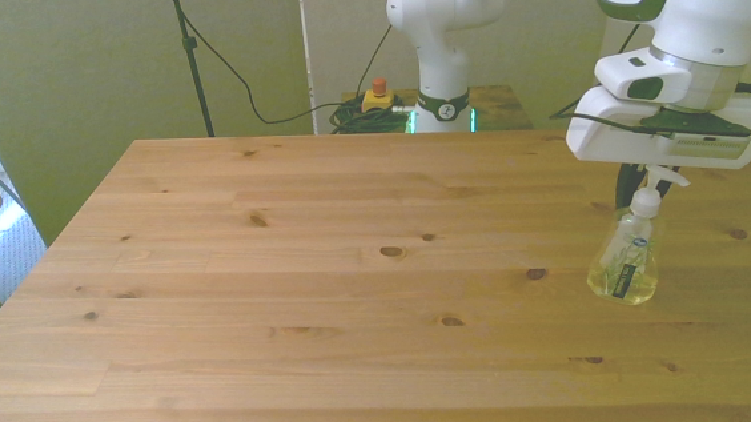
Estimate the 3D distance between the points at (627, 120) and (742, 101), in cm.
11.8
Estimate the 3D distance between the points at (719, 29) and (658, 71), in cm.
5.8
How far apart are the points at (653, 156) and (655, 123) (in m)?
0.039
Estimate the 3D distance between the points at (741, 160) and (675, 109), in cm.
11.2
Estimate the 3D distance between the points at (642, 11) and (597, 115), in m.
0.110
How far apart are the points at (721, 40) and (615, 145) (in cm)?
13.5
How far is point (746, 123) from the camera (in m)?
0.547
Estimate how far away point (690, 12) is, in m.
0.486
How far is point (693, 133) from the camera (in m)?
0.554
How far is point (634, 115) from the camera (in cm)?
54.6
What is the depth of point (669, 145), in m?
0.561
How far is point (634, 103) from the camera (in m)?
0.526
